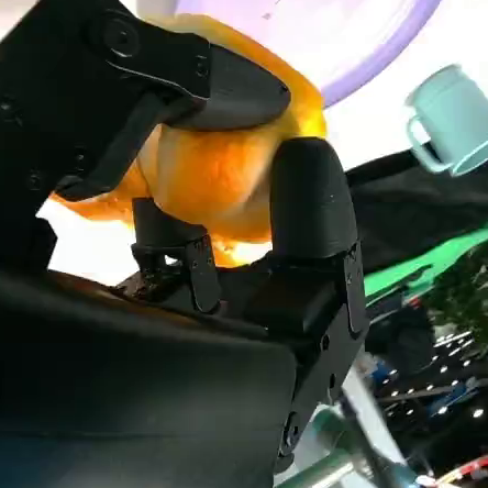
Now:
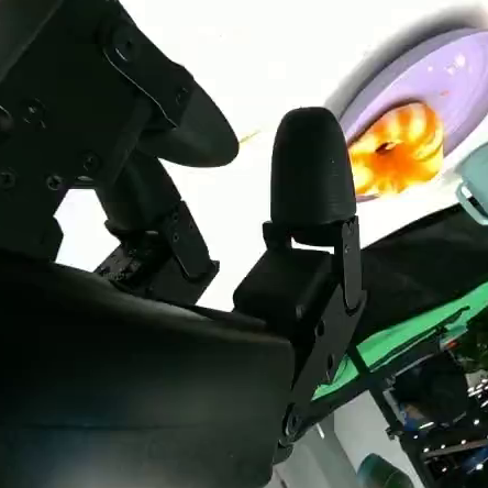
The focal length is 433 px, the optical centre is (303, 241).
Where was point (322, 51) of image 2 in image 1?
out of view
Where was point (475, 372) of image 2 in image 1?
[443, 324]
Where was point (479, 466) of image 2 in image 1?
[443, 410]
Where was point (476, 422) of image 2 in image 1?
[443, 370]
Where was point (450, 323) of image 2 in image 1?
[412, 281]
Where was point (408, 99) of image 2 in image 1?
out of view
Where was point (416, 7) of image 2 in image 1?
out of view
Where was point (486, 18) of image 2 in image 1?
out of view
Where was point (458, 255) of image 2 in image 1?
[422, 208]
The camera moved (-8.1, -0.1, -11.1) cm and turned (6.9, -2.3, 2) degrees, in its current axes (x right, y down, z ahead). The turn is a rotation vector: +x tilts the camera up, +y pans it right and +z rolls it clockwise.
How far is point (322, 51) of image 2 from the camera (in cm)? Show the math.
Same point in image 1: out of view, so can't triangulate
Estimated depth ≈ 27.4 cm
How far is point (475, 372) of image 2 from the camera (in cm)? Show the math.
Same point in image 1: (443, 324)
Lens distortion: small
Without the rotation = (443, 324) rotated by (-6.9, 2.3, -2) degrees = (471, 376)
Disparity in x = 471 - 475 = -4 px, too small to triangulate
Estimated depth ≈ 400.9 cm
